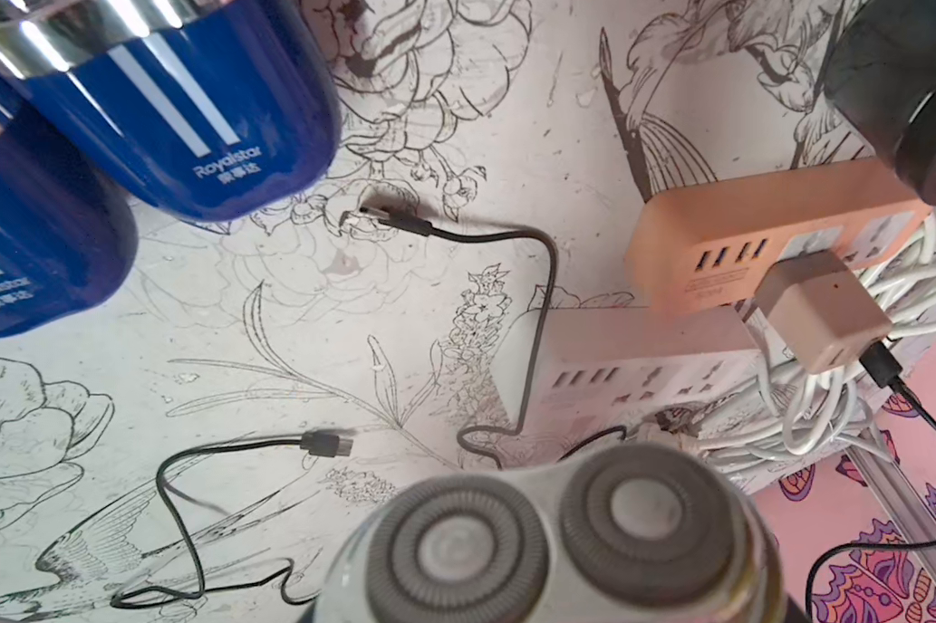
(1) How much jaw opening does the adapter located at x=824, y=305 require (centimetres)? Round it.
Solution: 4 centimetres
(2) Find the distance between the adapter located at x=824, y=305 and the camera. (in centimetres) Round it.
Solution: 27 centimetres
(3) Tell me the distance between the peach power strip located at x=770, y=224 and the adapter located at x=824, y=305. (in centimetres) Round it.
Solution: 4 centimetres
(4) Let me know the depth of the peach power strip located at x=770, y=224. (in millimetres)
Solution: 269 millimetres
